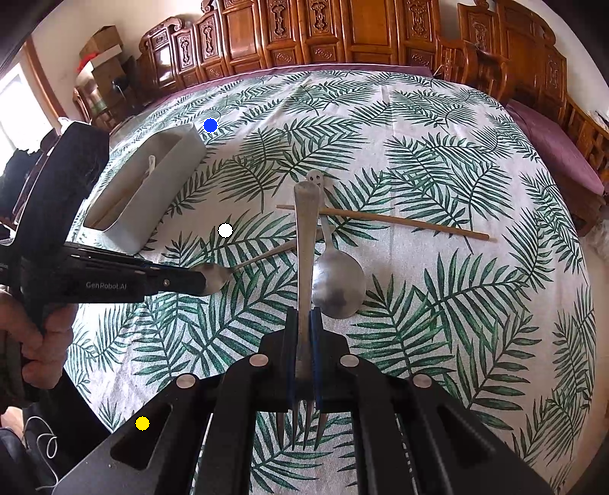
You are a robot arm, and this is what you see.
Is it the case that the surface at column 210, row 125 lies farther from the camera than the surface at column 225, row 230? Yes
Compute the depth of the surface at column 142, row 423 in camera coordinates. Approx. 0.044 m
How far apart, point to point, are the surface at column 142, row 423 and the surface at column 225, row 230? Approx. 0.200 m
